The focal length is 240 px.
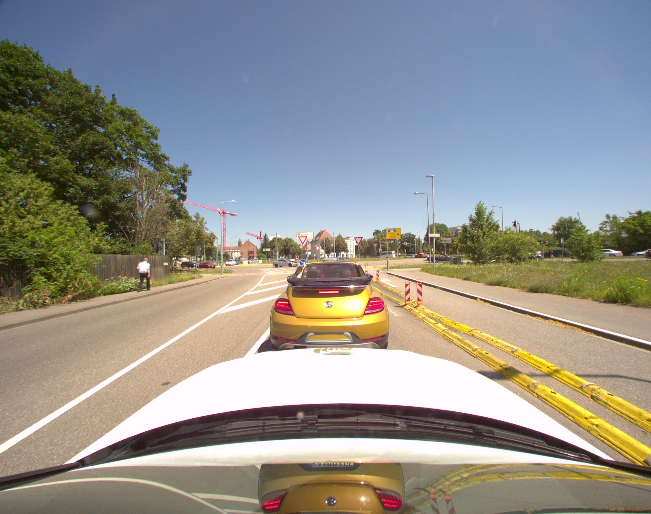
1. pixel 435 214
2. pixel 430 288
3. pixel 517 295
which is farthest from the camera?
pixel 435 214

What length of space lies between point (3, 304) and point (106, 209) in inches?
453

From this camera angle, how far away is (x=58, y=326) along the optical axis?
21.0ft

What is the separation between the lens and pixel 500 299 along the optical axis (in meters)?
7.62

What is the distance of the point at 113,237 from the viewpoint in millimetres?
16925

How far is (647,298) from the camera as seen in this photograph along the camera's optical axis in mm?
5906

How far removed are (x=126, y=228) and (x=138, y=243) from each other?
4.36 feet

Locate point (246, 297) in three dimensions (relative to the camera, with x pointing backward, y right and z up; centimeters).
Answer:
(-978, -336, -167)

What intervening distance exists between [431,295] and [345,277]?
6.59 meters

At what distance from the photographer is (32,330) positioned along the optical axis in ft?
19.7

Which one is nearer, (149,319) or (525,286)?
(149,319)

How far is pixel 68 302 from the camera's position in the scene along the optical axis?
9.80 metres

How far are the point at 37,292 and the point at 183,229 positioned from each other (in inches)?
1161

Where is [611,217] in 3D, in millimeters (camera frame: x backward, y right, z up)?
(-47023, 54402, 7169)

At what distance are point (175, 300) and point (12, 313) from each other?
14.6 ft

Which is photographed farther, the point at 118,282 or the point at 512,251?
the point at 512,251

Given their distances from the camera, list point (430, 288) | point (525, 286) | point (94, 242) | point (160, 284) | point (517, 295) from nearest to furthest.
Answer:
1. point (517, 295)
2. point (525, 286)
3. point (430, 288)
4. point (94, 242)
5. point (160, 284)

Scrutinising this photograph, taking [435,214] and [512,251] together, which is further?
[512,251]

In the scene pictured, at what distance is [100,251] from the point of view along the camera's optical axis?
13.2 m

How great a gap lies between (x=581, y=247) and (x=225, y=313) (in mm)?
31675

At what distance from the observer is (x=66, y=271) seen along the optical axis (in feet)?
32.4

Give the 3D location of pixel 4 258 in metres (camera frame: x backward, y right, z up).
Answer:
(-8.27, -11.06, -0.10)

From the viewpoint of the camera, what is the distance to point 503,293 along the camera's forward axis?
855 cm
